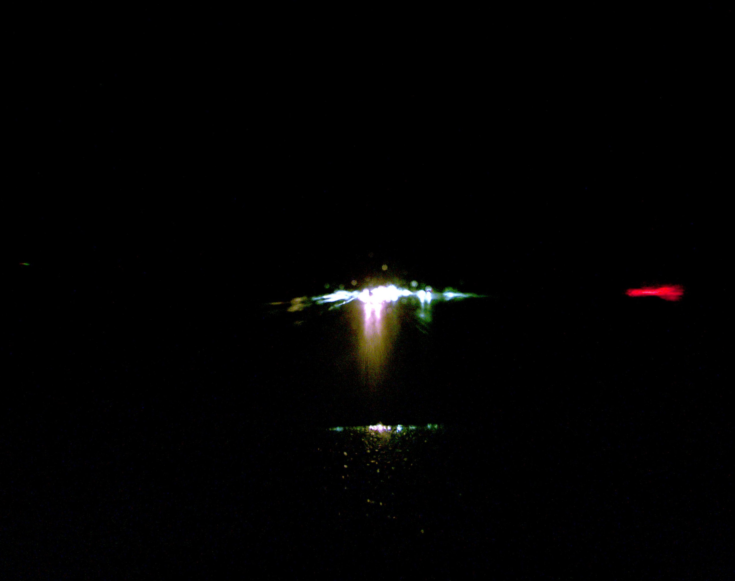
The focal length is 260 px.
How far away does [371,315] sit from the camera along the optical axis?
17359 millimetres

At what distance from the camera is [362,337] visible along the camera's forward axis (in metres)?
9.32

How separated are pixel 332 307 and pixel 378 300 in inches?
306

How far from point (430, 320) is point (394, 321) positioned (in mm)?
1843

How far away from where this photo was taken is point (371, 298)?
33986 millimetres

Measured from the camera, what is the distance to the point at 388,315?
55.5ft

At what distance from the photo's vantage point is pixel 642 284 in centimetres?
2559

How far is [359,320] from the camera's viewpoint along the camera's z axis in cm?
1464

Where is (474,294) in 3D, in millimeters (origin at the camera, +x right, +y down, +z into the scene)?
(14958, 129, 36434)

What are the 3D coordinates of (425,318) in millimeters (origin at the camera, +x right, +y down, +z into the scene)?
(3240, 1415, 14747)

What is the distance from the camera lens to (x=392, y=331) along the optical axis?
10.4 meters

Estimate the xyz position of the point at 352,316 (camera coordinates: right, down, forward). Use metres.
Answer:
(-1.10, 1.53, 17.41)

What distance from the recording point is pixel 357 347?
25.3 ft

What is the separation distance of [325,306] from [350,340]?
17062mm

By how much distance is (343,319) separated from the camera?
618 inches
